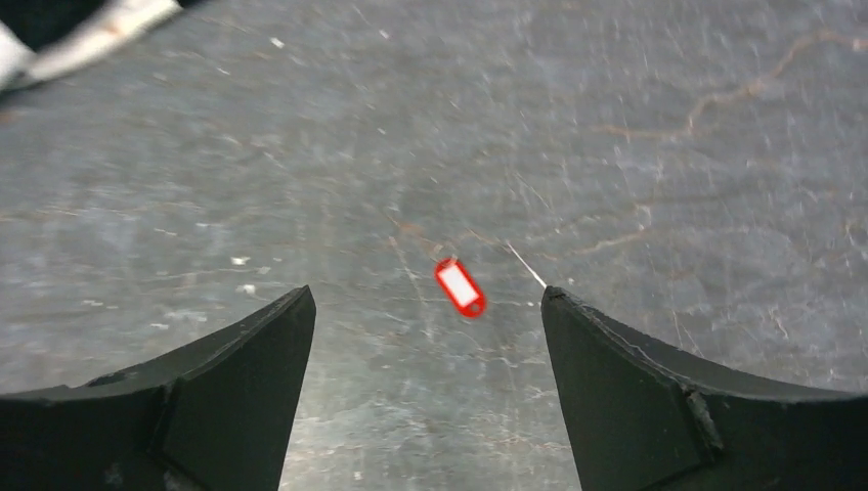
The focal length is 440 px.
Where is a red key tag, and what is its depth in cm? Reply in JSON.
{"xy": [462, 291], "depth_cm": 32.7}
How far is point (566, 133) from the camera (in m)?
0.36
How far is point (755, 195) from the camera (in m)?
0.33
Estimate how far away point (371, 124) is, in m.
0.37
